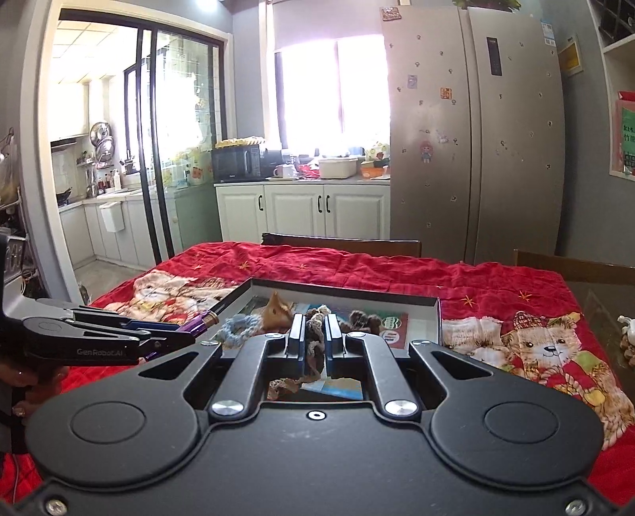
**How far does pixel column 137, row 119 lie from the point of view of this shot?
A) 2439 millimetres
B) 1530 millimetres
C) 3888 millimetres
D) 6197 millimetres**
B

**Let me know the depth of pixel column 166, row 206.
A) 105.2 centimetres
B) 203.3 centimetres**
B

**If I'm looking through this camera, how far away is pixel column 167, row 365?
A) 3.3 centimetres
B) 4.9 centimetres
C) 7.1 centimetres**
C

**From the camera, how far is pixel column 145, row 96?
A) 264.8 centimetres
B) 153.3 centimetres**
B

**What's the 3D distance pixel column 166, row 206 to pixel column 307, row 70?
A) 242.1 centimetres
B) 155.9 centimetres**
B

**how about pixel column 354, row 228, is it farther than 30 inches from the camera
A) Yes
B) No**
A

